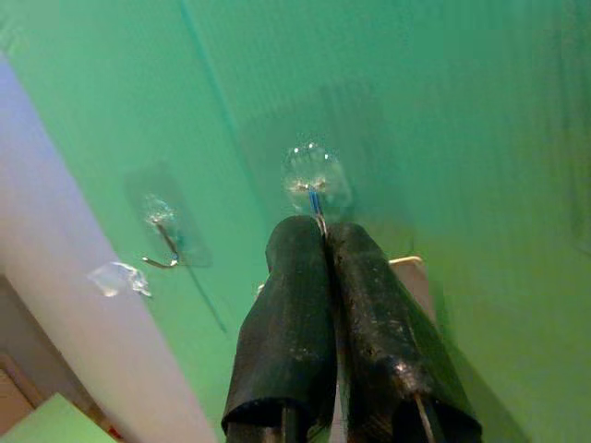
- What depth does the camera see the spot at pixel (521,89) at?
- 0.077 metres
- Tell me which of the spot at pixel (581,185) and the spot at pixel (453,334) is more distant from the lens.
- the spot at pixel (453,334)
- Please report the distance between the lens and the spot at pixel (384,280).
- 0.072 metres
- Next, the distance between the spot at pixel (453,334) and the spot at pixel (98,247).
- 0.272 metres
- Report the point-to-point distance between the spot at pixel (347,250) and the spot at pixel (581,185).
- 0.053 metres
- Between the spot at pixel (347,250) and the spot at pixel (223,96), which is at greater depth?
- the spot at pixel (223,96)
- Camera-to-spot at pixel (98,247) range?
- 0.296 metres
